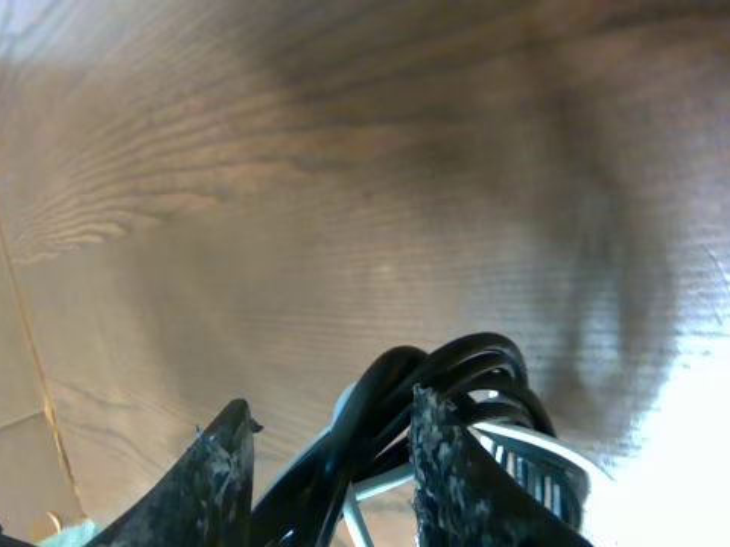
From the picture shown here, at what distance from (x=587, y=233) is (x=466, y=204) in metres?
0.046

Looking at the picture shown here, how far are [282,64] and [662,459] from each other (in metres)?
0.233

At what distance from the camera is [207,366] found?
38.0 centimetres

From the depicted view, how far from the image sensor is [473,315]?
209 mm

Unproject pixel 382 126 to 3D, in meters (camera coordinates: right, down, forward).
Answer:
(0.007, -0.064, 0.217)

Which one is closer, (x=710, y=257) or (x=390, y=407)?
(x=390, y=407)

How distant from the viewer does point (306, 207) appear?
260mm

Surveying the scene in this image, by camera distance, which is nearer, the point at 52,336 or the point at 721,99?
the point at 721,99

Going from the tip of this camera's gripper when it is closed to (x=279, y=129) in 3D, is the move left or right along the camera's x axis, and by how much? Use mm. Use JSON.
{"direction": "left", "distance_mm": 37}

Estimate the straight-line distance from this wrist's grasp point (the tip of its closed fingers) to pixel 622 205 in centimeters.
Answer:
12.6

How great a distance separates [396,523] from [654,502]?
5.46 inches

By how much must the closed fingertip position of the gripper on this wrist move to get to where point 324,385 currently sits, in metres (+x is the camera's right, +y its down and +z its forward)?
(-0.015, 0.030, 0.191)

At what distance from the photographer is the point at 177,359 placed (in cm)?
41.3

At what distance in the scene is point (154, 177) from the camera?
0.364 metres

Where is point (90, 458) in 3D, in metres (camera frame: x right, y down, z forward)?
(-0.411, 0.277, 0.702)

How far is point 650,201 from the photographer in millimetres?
159

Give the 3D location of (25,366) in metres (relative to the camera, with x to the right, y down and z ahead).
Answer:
(-0.577, 0.159, 0.785)

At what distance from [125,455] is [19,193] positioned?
38.3cm

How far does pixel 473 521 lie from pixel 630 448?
5.71 inches

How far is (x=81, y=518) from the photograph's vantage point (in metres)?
0.845

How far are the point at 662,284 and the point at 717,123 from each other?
0.160 ft

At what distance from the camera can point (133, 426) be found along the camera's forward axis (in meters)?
0.534

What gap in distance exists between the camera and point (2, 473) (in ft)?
2.497

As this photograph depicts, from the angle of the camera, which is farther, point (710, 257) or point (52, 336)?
point (52, 336)

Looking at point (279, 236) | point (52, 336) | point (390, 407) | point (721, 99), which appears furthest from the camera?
point (52, 336)

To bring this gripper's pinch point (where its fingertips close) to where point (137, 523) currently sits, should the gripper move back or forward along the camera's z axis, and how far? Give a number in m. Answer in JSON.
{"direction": "back", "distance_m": 0.040}

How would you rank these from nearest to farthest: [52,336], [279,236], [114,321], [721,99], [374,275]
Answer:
[721,99], [374,275], [279,236], [114,321], [52,336]
